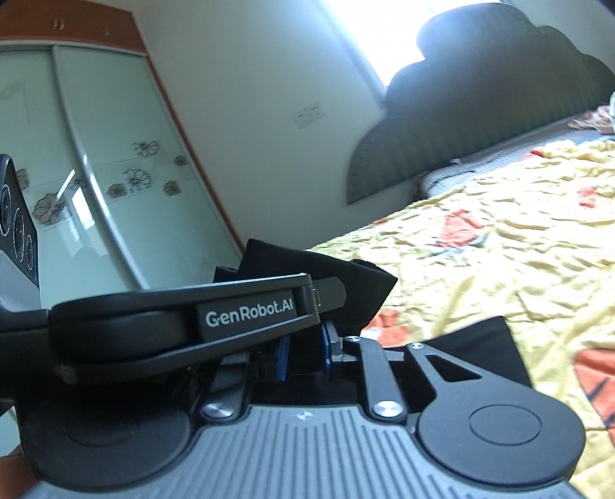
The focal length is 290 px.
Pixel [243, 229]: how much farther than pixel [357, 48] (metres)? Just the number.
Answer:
0.54
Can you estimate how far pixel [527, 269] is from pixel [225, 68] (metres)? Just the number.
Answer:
1.89
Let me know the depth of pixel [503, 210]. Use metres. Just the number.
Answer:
0.42
